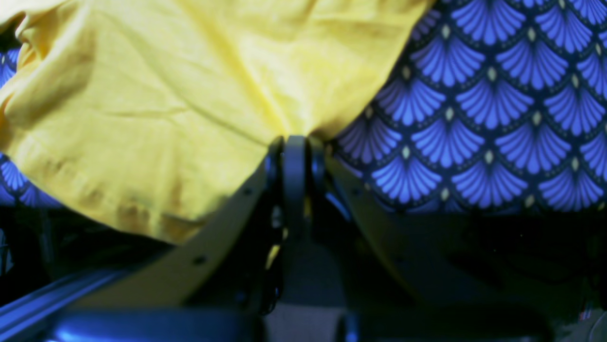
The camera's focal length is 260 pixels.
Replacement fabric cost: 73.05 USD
[request] What is the direct line distance between the surface at (102, 169) and the point @ (166, 95)? In mm, please.
[reply] Taking depth into account, the surface at (102, 169) and the point @ (166, 95) are 52 mm apart.
[request] What's the range from the camera to the point @ (166, 95)? In mm, please.
[reply] The z-distance from the camera to the point @ (166, 95) is 134 mm.
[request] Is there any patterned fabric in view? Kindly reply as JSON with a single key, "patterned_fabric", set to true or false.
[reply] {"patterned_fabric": true}
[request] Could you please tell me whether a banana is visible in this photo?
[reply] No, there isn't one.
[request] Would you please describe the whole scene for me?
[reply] A crumpled yellow cloth lies on a dark blue surface covered with a pale, fan-like scallop pattern. Dark gripper fingers reach in from the bottom of the view and meet at the edge of the cloth. The area below the patterned surface is mostly dark.
[request] distance between the surface at (289, 92) and the surface at (565, 19)? In mm, please.
[reply] The distance separating the surface at (289, 92) and the surface at (565, 19) is roughly 138 mm.
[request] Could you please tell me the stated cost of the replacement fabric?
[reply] 73.05 USD
